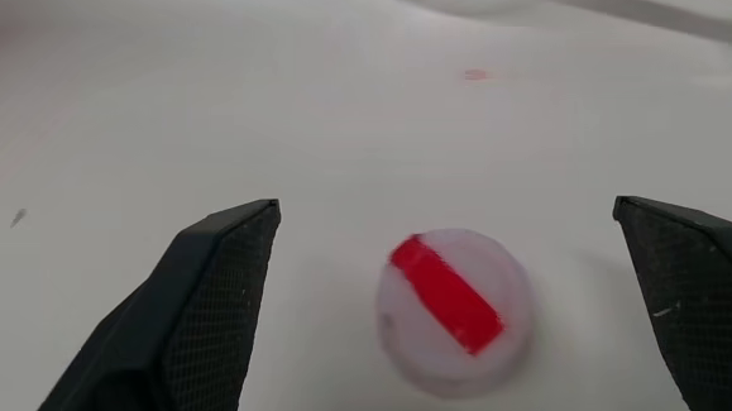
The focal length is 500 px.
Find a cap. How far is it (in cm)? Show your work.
Position in the image: (451, 306)
Edge pixels: (455, 229), (455, 397)
Span in pixels = 397 - 229 = 168 px
True span ≈ 4.0 cm
Distance = focal length * true span / span in pixels = 500 * 4.0 / 168 = 11.9 cm
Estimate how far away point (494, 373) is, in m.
0.110
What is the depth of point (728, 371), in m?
0.069
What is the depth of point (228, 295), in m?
0.075
